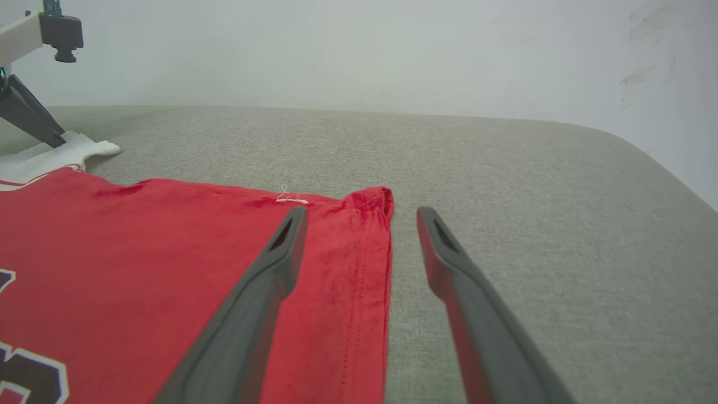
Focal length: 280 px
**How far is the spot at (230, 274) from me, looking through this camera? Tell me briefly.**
Around 16.4 centimetres.

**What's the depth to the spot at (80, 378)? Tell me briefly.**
It's about 12.2 centimetres away.

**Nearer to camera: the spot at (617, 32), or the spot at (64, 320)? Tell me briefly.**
The spot at (64, 320) is nearer the lens.

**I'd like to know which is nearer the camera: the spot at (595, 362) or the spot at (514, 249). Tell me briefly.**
The spot at (595, 362) is the nearer one.

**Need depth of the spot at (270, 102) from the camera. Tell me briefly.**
Approximately 54.5 centimetres.

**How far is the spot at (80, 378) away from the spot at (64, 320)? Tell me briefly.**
~4.0 centimetres

